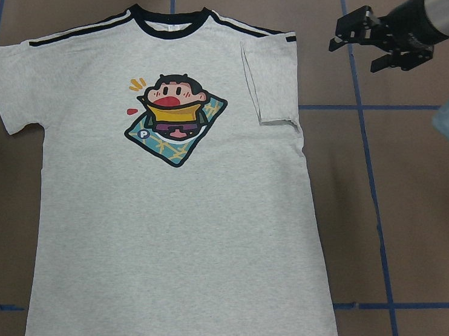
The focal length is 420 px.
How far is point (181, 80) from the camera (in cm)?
92.1
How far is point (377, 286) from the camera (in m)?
0.775
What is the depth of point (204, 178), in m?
0.846
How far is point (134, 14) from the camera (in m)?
0.973
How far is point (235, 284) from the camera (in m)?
0.770
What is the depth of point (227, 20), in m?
0.974
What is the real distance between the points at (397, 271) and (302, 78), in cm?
43.2
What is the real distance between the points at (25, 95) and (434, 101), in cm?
87.5
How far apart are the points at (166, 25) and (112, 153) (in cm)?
33.4
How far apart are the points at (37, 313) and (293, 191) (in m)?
0.524
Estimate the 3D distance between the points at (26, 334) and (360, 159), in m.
0.709
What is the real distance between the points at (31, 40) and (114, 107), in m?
0.252
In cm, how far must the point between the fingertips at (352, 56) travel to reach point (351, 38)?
7.3
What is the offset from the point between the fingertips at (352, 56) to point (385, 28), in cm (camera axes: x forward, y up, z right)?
-11.1, 1.5, 0.4
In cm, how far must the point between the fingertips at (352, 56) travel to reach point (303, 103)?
18.2
